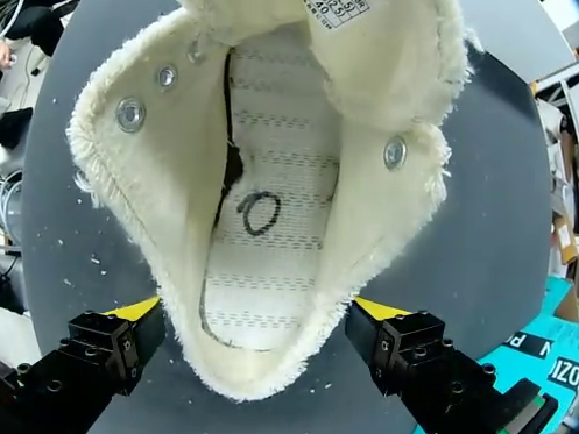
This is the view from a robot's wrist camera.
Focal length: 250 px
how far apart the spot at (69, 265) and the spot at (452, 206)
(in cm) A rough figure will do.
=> approx 30 centimetres
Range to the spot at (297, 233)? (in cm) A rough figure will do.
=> Maybe 14 centimetres.
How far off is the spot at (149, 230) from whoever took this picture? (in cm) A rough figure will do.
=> I'd estimate 7 centimetres.
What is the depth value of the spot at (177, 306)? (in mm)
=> Approximately 88 millimetres.
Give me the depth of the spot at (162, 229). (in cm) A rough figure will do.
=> Roughly 8 centimetres from the viewpoint.
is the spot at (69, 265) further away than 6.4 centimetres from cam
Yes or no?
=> Yes.
